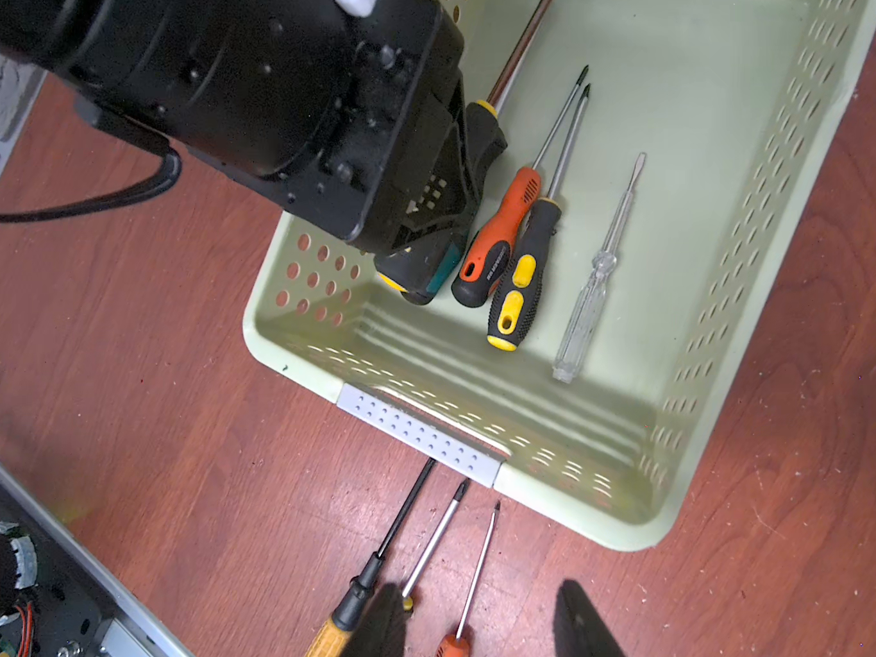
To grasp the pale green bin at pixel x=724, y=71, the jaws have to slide right.
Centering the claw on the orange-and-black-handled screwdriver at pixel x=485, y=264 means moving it 0.2 inches left and 1.0 inches up.
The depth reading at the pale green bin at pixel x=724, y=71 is 9.7 inches.
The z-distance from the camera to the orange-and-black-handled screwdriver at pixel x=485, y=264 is 9.7 inches.
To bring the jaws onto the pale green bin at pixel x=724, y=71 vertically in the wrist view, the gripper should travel 4.6 inches up.
